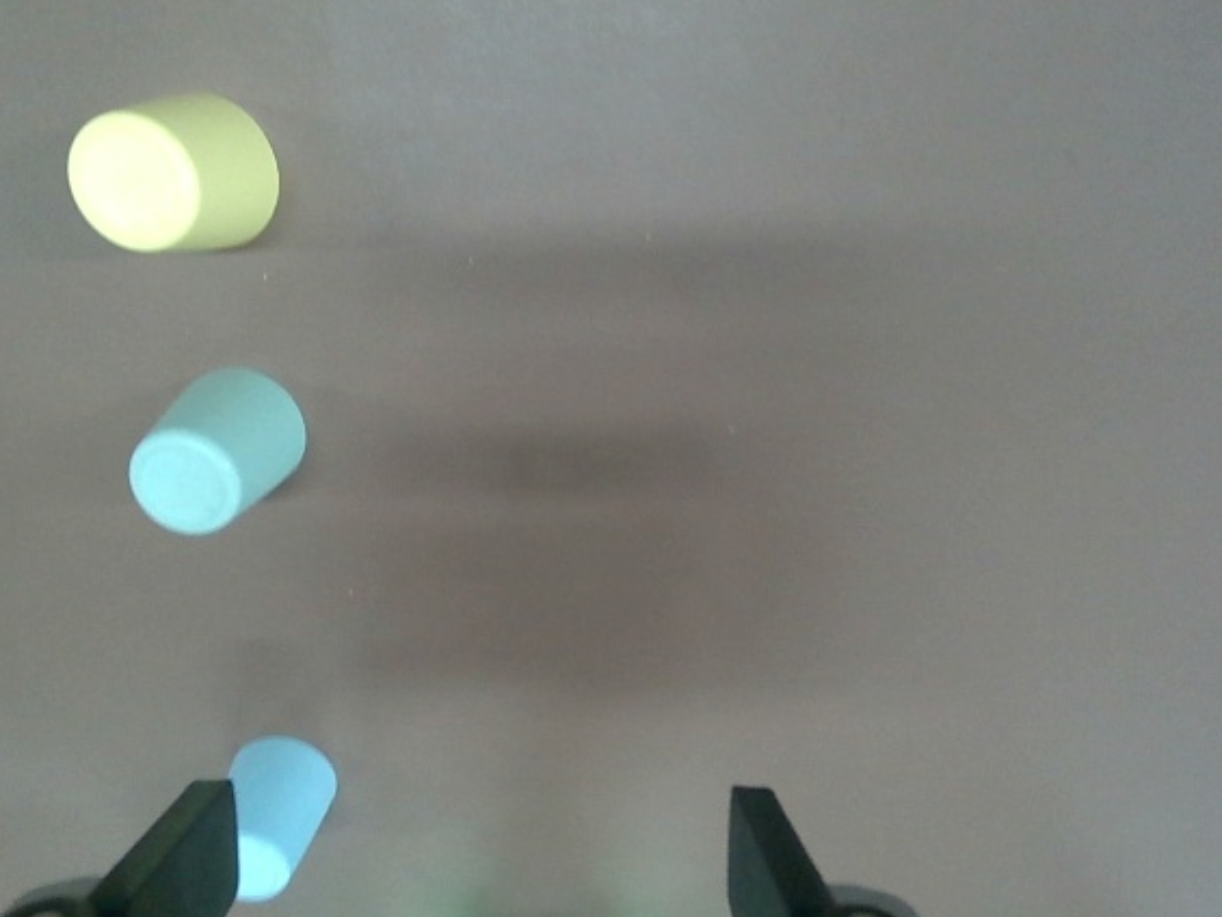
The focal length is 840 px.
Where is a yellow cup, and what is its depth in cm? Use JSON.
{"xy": [174, 171], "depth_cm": 35.3}
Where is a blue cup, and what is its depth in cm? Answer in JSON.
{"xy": [226, 444], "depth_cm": 41.8}
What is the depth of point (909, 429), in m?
0.481
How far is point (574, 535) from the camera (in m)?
0.513
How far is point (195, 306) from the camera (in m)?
0.461
